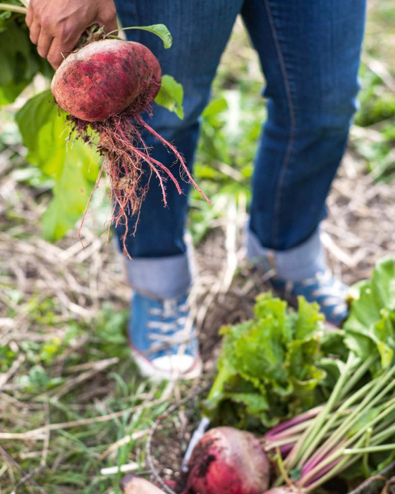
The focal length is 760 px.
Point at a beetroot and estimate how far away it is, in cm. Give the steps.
Location: (116, 117)
Opposite edges: (94, 42), (126, 254)
Size in pixels = √((126 − 94)² + (254 − 42)²) = 214 px
Physical size ≈ 22.2 cm
Depth = focal length × physical size / size in pixels = 760 × 22.2 / 214 = 78.8 cm
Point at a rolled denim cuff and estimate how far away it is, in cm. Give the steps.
Location: (289, 258)
Opposite edges: (246, 254), (325, 262)
Size in pixels = √((325 − 246)² + (262 − 254)²) = 79 px
Physical size ≈ 11.7 cm
Depth = focal length × physical size / size in pixels = 760 × 11.7 / 79 = 112.6 cm
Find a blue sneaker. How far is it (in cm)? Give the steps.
Location: (163, 338)
Opposite edges: (136, 292), (182, 378)
Size in pixels = √((182 − 136)² + (378 − 292)²) = 98 px
Physical size ≈ 14.1 cm
Depth = focal length × physical size / size in pixels = 760 × 14.1 / 98 = 109.3 cm
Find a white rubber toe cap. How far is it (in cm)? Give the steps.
Location: (168, 366)
Opposite edges: (137, 364), (202, 368)
Size in pixels = √((202 − 137)² + (368 − 364)²) = 65 px
Physical size ≈ 9.2 cm
Depth = focal length × physical size / size in pixels = 760 × 9.2 / 65 = 107.6 cm
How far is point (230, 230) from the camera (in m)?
1.320
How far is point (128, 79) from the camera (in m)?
0.772
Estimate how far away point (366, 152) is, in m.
1.487
